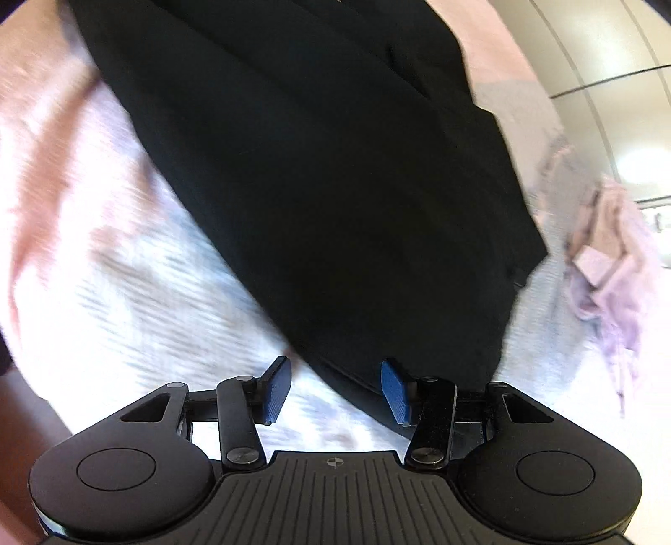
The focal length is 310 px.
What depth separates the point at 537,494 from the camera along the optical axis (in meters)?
0.040

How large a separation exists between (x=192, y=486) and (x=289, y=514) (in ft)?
0.063

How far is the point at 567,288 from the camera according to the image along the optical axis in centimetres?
50.1

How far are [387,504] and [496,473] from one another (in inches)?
0.91

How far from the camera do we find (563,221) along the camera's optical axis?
21.46 inches

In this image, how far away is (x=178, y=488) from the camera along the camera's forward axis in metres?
0.045

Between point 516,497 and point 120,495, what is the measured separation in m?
0.073

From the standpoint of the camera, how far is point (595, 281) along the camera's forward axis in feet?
1.579

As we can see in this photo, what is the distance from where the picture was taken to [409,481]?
51 millimetres

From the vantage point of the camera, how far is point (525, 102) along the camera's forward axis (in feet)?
1.758

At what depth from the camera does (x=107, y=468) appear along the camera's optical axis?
44mm

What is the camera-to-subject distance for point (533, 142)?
19.83 inches

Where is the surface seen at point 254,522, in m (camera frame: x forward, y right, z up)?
(0.040, -0.012, -0.038)

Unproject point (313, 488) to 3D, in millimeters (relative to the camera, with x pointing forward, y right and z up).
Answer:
(50, -3, -36)

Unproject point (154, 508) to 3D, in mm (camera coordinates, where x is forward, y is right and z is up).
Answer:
(38, -30, -37)
